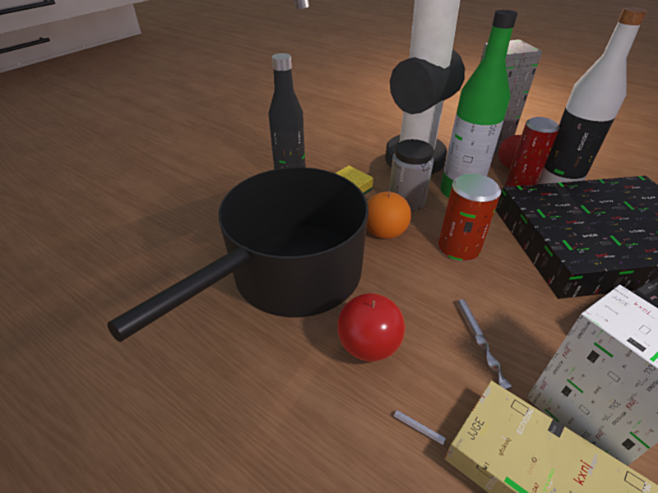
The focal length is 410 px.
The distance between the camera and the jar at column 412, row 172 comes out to 67.3 centimetres.
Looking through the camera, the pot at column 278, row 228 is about 69.5 centimetres away.
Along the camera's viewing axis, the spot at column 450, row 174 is 73.8 centimetres out.
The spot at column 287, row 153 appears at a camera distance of 73.7 centimetres.
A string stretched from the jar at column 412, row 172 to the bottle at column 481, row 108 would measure 14.0 centimetres.
